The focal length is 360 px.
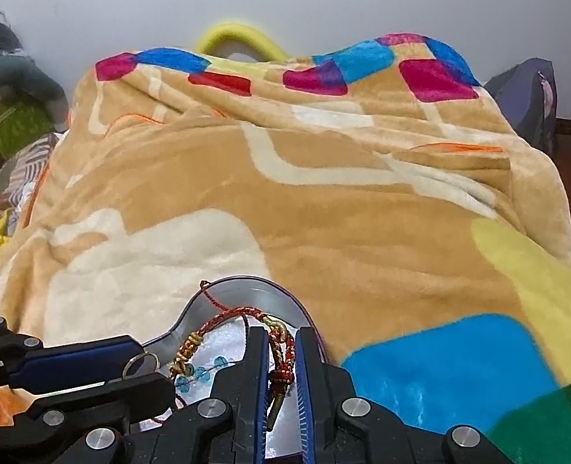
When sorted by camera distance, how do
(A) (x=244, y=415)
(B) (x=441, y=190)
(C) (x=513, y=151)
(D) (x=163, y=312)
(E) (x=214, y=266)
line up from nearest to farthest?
(A) (x=244, y=415)
(D) (x=163, y=312)
(E) (x=214, y=266)
(B) (x=441, y=190)
(C) (x=513, y=151)

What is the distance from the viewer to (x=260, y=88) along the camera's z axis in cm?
58.4

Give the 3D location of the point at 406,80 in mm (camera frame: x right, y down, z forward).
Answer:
(196, -245, 515)

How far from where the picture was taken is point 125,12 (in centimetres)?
114.4

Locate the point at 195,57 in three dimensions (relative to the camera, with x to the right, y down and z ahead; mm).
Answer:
(-181, -359, 651)

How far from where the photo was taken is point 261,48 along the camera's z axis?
3.953ft

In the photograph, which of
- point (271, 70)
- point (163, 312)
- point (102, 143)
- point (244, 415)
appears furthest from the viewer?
point (271, 70)

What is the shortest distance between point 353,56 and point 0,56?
156.8 cm

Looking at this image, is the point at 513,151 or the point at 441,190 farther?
the point at 513,151

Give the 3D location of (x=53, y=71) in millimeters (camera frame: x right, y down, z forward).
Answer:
(-1107, -800, 1326)

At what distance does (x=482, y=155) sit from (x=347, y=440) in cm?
34.0

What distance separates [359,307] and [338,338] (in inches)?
0.81

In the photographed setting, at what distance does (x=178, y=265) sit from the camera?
0.759ft

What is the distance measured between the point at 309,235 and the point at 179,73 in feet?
1.519

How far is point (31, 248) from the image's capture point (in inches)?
10.32

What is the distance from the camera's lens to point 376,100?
52.4 cm

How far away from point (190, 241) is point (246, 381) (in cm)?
16.4

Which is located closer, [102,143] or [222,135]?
[222,135]

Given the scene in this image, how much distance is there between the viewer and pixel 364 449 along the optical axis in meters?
0.067

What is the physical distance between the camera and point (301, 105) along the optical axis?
54.1 cm

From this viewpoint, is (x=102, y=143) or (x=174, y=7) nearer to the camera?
(x=102, y=143)

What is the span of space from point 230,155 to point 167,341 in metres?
0.171

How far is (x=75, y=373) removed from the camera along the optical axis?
11.6 centimetres
